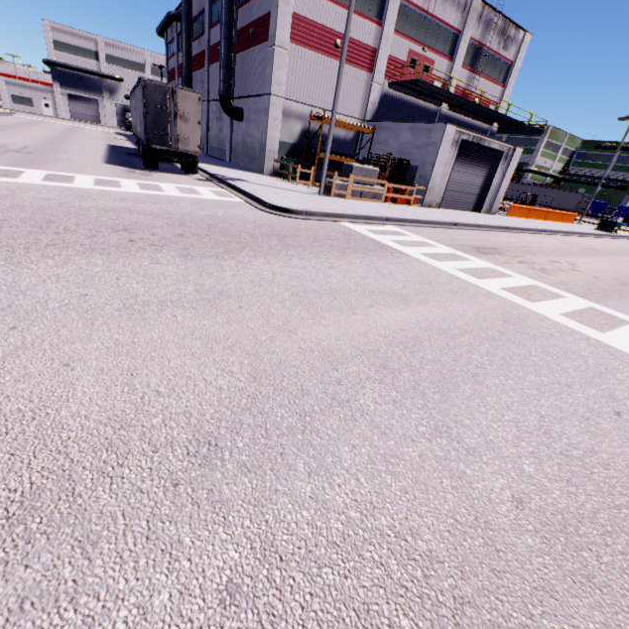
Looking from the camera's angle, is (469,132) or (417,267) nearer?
(417,267)

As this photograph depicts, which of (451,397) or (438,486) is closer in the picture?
(438,486)

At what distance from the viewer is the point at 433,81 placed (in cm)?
2649

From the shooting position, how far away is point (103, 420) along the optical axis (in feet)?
8.56

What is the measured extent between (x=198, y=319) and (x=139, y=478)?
7.58ft

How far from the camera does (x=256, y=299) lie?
5109 millimetres

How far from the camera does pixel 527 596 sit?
77.6 inches

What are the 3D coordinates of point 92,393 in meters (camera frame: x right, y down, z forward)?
(-1.98, 0.71, 2.84)

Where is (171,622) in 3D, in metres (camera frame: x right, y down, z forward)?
(-0.72, 1.56, 1.61)

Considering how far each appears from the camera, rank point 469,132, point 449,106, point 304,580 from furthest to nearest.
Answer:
point 449,106 → point 469,132 → point 304,580

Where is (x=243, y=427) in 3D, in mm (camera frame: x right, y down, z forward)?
(-620, 988, 2781)

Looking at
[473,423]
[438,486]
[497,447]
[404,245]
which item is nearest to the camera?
[438,486]

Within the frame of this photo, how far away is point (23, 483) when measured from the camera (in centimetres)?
208

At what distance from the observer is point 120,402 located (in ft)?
9.19

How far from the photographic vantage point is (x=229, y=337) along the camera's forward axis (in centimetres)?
399

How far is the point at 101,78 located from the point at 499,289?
86069 millimetres

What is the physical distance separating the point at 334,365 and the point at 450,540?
2013mm

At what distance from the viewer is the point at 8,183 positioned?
30.3 ft

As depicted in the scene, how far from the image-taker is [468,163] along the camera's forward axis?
22173 mm

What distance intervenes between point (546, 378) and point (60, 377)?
18.9 ft

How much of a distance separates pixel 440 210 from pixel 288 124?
12124mm

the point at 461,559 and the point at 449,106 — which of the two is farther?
the point at 449,106

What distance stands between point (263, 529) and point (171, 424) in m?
1.17
